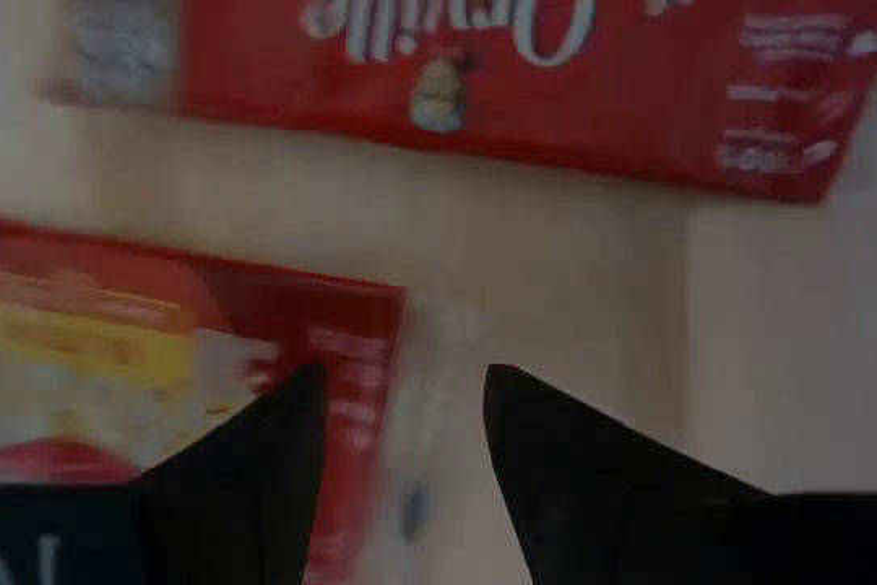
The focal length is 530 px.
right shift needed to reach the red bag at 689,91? yes
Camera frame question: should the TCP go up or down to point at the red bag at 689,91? up
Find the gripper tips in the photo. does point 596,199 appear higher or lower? higher
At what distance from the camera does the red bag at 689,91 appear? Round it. 10 centimeters
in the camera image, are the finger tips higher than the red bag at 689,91 no
